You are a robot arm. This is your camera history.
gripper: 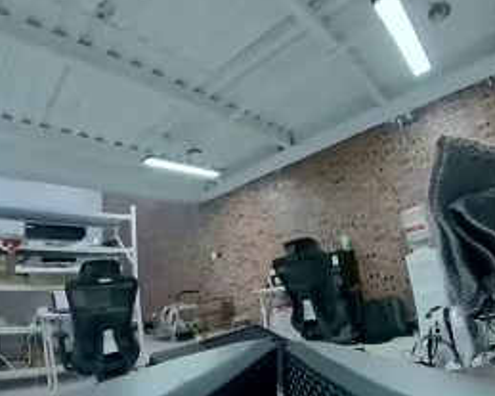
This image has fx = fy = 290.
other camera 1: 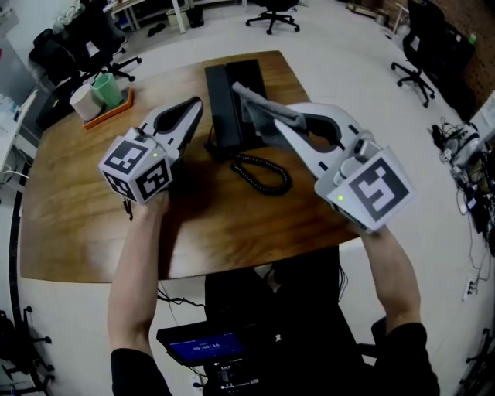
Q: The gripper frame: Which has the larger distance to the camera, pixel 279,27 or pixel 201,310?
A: Pixel 201,310.
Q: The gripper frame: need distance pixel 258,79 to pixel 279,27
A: 0.83 m.
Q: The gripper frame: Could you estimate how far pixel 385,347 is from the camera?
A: 2.76 m.
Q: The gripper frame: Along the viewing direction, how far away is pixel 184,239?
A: 5.91 m.
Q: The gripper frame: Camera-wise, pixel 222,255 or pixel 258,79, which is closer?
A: Pixel 258,79.
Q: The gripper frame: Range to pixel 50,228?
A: 3.35 m.
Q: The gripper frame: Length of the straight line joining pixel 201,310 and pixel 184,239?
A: 1.60 m.
